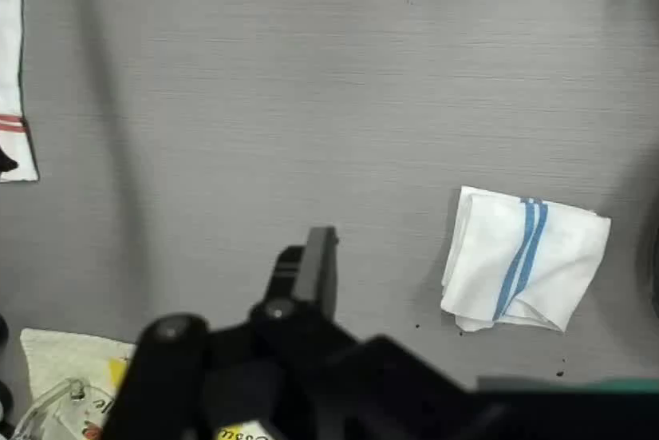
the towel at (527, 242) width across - 16.2 cm
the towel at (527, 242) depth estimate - 67.2 cm
